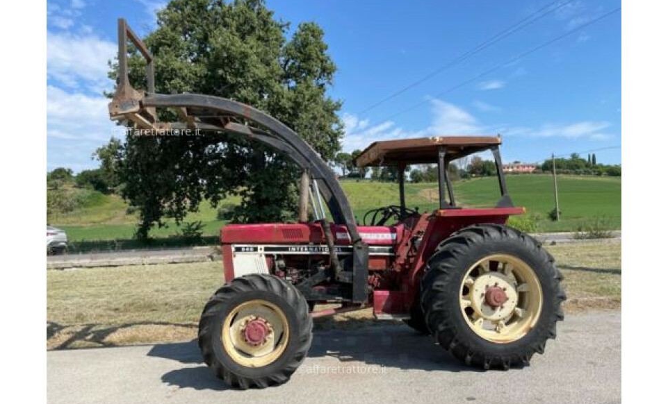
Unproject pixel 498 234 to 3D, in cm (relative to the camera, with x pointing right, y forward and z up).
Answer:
(160, 426, -31)

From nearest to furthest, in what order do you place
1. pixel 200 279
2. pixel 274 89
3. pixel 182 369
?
pixel 182 369
pixel 200 279
pixel 274 89

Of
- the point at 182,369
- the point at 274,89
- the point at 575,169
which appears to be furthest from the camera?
the point at 575,169

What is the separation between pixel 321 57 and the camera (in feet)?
74.5

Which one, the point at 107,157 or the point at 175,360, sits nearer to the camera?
the point at 175,360

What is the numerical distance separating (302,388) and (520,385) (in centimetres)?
177

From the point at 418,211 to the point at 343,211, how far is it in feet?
4.40

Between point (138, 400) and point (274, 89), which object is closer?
point (138, 400)

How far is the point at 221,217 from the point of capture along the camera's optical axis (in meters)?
26.4

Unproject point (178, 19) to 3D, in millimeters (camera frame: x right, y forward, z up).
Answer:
(-6535, 20718, 8113)

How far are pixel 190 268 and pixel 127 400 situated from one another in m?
7.77

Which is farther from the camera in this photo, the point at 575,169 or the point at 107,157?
the point at 575,169

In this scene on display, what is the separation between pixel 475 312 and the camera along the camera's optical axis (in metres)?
4.30

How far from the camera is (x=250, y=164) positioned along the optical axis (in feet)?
70.8

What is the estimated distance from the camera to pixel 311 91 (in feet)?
65.1

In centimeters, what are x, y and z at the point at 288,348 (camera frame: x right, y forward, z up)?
(-31, 390, -124)

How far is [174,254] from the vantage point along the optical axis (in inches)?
540

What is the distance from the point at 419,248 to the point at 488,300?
31.6 inches

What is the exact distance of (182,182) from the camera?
21.3 meters

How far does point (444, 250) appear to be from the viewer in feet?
13.7

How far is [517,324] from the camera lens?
14.1 ft

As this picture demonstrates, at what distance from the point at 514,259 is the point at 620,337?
1764 mm

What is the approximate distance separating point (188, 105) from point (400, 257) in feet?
8.29
